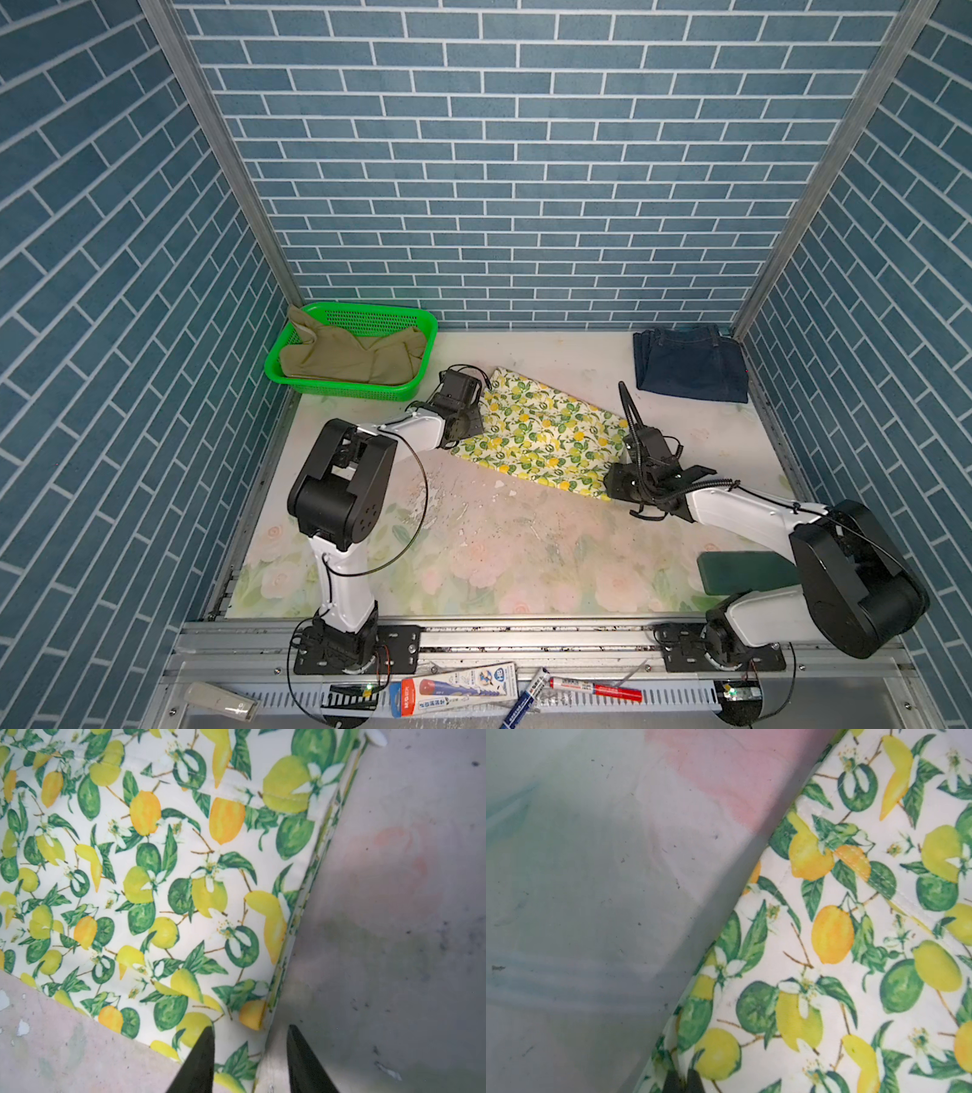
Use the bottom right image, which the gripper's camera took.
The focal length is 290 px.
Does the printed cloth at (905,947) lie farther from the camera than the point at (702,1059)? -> yes
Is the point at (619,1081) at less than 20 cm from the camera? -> yes
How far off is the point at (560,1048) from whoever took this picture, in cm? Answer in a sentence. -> The estimated depth of the point at (560,1048) from the camera is 10 cm.
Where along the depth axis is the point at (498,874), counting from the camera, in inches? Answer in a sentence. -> The point at (498,874) has a depth from the camera of 4 in.
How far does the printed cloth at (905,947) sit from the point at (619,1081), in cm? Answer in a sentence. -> In the real scene, the point at (619,1081) and the printed cloth at (905,947) are separated by 14 cm, point to point.
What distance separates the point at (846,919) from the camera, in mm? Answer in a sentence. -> From the viewpoint of this photo, the point at (846,919) is 143 mm away.
